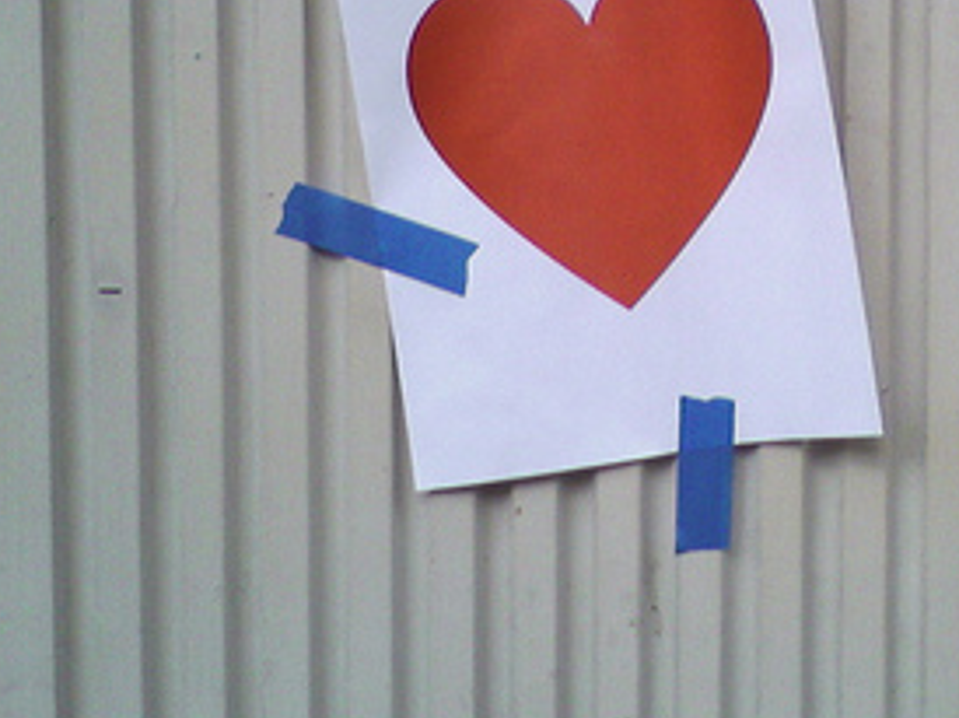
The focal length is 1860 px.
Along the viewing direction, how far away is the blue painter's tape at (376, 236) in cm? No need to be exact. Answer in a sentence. The blue painter's tape at (376, 236) sits about 77 cm away.
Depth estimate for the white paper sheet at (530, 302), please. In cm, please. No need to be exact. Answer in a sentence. Its depth is about 77 cm.
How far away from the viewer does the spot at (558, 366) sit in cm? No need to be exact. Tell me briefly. 77 cm or so.
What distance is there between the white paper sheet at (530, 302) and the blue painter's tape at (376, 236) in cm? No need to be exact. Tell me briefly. Looks like 7 cm.
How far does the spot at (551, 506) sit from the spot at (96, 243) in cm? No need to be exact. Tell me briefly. About 22 cm, straight-line.
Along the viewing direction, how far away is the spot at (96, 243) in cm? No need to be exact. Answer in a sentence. The depth is 77 cm.
